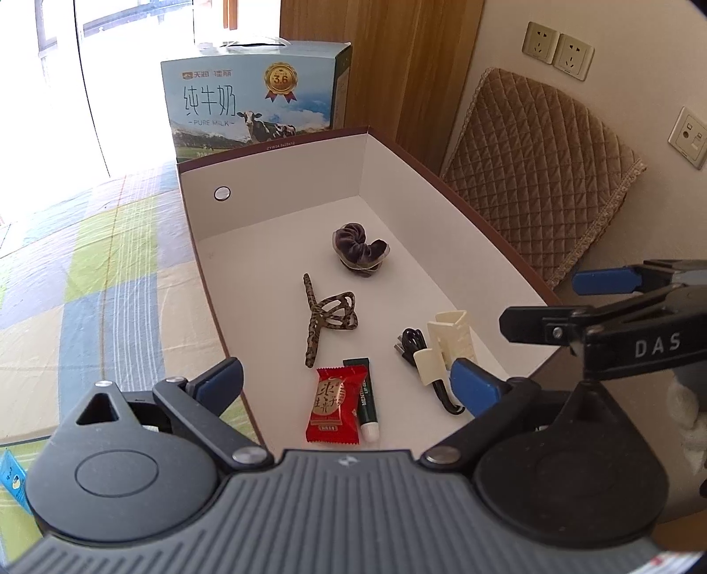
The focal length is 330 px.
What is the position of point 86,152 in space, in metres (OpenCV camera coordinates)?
(-1.283, -0.632, 1.148)

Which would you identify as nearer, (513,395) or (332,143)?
(513,395)

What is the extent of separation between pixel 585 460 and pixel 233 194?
1.318 feet

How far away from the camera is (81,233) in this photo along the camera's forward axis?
0.392m

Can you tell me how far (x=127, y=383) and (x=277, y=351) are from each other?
6.56 inches

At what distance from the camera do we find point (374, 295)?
37.1 cm

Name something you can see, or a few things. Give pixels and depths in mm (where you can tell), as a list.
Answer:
- black cable (411, 341)
- red snack packet (333, 405): 255 mm
- purple velvet scrunchie (360, 249): 364 mm
- small dark green tube (366, 397): 284 mm
- white-lined box (283, 207): 428 mm

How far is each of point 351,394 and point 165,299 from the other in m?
0.239

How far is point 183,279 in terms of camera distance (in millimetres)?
362

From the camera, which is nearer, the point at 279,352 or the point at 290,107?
the point at 279,352

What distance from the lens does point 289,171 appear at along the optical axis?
39.2 cm

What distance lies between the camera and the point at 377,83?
2.056 feet

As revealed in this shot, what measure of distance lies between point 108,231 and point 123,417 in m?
0.469

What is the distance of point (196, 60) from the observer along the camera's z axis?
0.358 metres

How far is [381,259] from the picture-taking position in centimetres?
36.9

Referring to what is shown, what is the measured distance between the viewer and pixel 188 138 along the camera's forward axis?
46.1cm

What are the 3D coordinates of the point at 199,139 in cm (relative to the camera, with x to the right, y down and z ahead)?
(-24.1, -23.1, 46.2)

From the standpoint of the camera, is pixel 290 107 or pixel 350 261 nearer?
pixel 350 261
